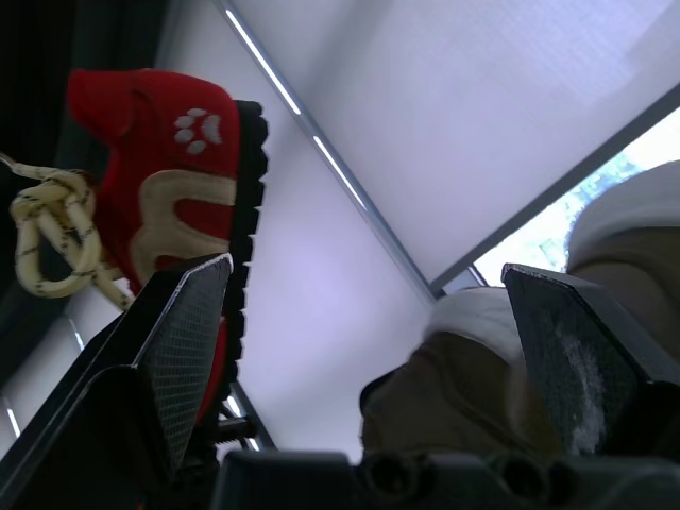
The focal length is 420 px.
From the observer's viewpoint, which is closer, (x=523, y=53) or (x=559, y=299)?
(x=559, y=299)

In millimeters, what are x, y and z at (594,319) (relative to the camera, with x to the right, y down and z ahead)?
(44, 11, 70)

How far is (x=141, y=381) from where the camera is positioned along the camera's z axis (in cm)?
6.2

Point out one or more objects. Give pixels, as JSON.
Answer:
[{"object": "knotted yellow lace", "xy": [48, 228]}]

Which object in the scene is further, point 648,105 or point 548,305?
point 648,105

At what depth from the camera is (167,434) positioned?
0.226 ft

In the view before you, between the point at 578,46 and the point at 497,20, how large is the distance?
0.188 meters

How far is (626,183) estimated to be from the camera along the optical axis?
18.4 cm

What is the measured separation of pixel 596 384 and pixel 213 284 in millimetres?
79

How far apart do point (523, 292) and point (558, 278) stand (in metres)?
0.015

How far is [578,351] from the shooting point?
7.4 centimetres

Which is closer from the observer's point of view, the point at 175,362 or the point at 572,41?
the point at 175,362

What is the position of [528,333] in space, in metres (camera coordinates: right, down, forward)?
(0.045, 0.019, 0.095)

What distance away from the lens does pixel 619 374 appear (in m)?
0.064

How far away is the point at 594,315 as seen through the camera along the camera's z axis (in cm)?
7.1

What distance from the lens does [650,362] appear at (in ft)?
0.199

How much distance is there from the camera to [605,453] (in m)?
0.066

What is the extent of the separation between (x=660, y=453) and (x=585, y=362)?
16 millimetres
